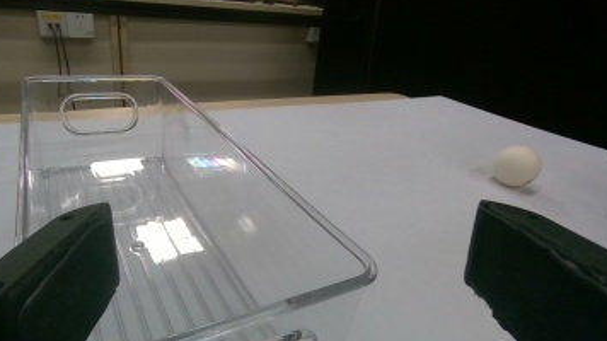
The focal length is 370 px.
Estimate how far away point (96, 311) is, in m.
0.075
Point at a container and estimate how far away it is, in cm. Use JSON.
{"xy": [265, 271], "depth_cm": 19.2}
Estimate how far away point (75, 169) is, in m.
0.304
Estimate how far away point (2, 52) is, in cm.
125.1
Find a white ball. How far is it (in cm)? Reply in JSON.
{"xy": [519, 162], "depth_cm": 34.3}
